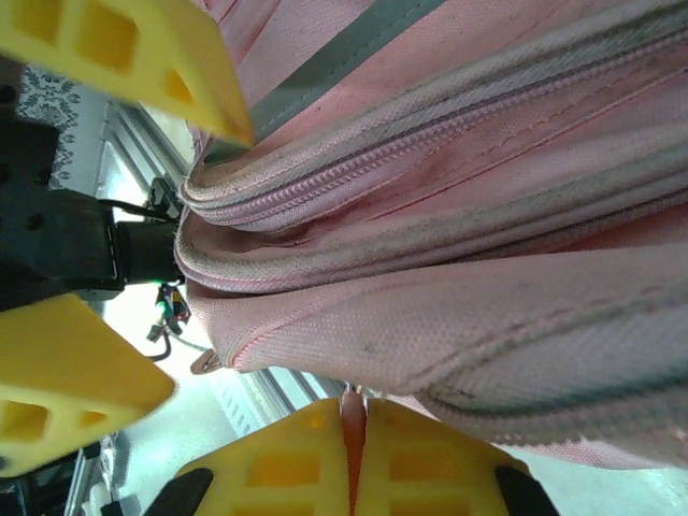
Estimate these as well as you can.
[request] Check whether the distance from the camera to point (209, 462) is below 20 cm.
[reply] yep
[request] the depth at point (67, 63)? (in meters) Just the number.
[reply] 0.082
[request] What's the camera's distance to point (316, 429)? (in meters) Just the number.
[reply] 0.077
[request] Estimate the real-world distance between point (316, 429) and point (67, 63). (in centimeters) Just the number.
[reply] 8.6
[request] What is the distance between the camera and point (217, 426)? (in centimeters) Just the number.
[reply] 41.8
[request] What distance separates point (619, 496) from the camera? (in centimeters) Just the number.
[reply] 17.7
